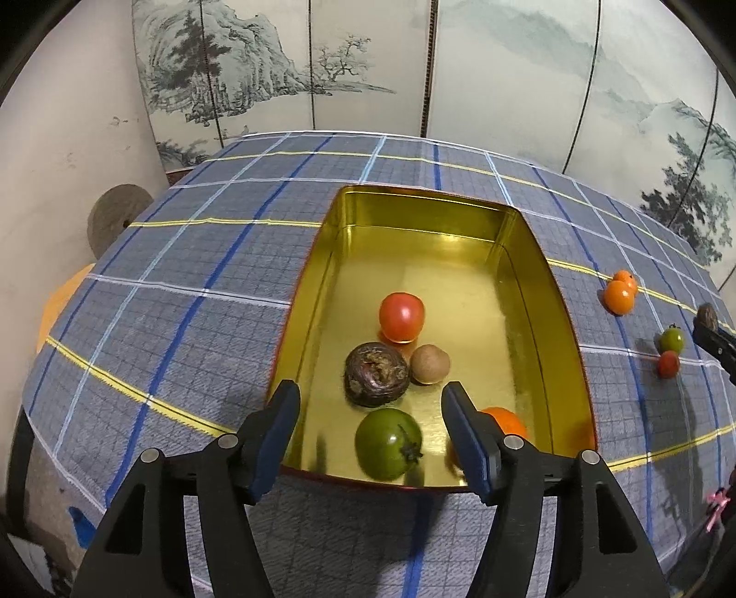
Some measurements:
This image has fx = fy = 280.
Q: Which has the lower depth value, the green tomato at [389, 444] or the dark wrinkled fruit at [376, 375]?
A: It looks like the green tomato is nearer.
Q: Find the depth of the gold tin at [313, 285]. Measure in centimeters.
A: It's about 19.7 centimeters away.
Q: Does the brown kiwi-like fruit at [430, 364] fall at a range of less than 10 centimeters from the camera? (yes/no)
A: no
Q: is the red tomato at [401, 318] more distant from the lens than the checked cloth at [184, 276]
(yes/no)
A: no
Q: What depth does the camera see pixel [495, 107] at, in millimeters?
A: About 620 millimeters.
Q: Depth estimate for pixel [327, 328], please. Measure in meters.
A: I'd estimate 0.203 meters.
